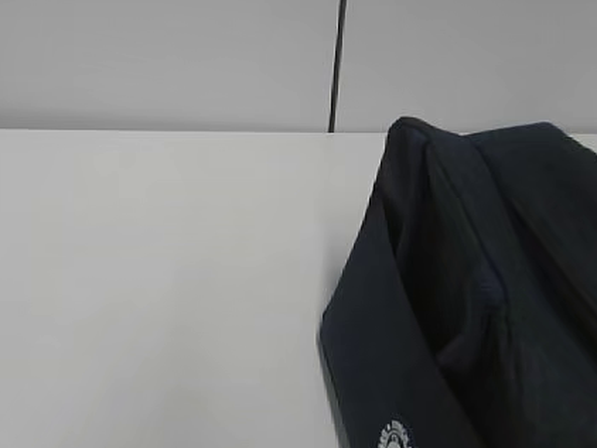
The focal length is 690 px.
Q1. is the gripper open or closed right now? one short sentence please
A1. can't tell, since no gripper fingers are clearly visible.

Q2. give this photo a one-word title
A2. fabric

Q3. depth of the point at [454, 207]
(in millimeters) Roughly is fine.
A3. 333 mm

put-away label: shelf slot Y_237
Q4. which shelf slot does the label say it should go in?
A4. slot Y_237

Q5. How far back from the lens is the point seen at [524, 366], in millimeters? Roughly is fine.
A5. 273 mm

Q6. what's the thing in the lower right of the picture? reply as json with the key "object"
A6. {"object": "dark folded cloth item with a white logo"}

